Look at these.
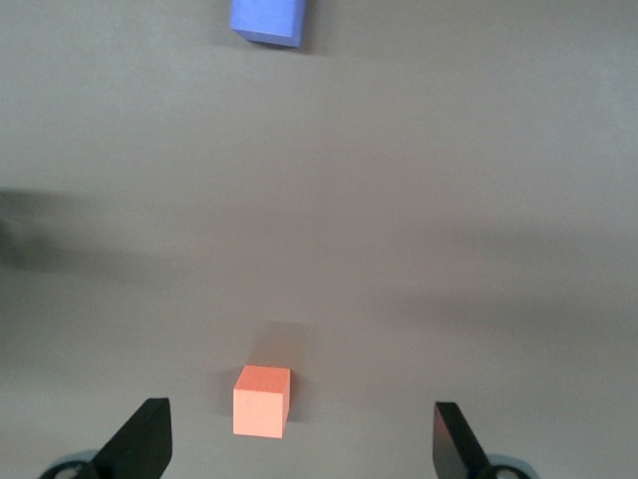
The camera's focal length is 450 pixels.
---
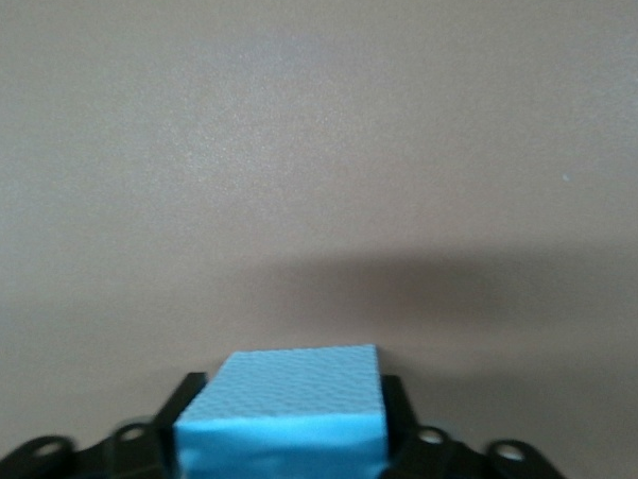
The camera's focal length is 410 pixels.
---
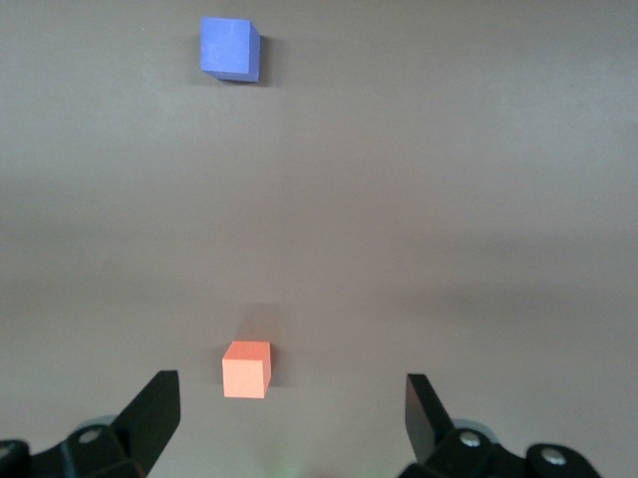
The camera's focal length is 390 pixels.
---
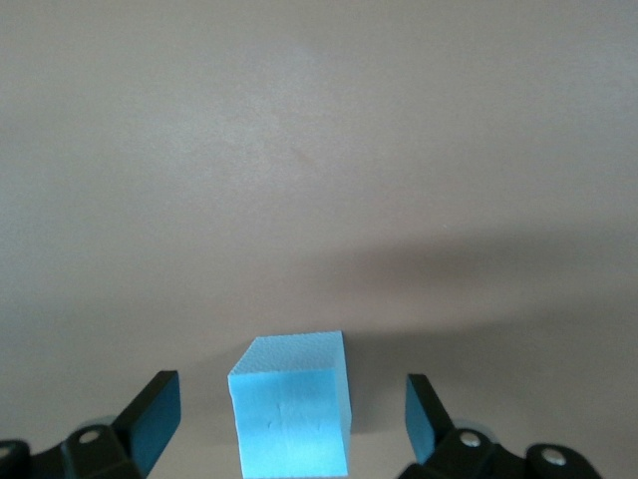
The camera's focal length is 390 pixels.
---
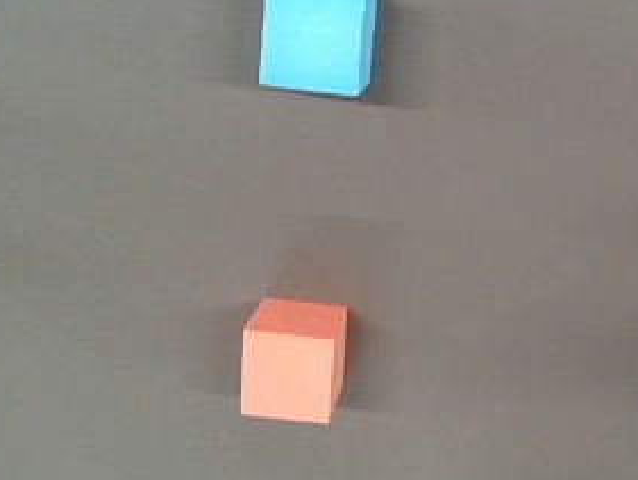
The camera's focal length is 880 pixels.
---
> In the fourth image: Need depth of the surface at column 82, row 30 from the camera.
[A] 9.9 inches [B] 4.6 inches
[A]
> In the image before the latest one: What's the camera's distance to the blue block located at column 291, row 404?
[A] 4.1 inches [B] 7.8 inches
[B]
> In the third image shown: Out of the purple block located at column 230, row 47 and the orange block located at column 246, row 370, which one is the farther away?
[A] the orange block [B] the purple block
[A]
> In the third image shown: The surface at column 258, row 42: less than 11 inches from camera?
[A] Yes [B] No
[B]
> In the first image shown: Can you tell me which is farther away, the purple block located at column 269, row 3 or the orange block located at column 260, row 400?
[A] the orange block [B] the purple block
[A]
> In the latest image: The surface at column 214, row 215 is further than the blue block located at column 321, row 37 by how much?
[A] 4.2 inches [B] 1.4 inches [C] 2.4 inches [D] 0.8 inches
[A]
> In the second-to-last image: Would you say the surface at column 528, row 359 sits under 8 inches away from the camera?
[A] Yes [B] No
[B]
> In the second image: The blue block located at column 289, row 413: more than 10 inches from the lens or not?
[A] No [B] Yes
[A]
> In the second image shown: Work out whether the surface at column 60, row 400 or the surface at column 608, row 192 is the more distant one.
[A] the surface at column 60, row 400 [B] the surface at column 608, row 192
[A]
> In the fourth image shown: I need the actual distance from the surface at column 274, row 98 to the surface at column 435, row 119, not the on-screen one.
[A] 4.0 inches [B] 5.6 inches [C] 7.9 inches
[A]
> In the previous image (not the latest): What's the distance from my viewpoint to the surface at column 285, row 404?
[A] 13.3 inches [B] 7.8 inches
[B]
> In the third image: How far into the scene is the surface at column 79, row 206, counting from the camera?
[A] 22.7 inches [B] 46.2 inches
[A]
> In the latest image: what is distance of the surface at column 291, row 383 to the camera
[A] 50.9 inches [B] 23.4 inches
[B]
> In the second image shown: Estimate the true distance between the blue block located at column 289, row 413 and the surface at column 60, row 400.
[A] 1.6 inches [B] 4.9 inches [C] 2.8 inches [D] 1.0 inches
[B]
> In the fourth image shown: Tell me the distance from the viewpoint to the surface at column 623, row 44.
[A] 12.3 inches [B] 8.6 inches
[B]
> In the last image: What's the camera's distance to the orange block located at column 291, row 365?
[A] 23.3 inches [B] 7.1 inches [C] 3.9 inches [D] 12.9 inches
[A]
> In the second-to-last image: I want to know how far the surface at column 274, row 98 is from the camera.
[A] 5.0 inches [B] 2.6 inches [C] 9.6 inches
[C]
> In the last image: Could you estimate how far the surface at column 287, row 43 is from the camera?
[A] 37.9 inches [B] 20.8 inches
[B]
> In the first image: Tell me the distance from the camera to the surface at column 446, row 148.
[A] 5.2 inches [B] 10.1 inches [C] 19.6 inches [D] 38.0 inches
[C]
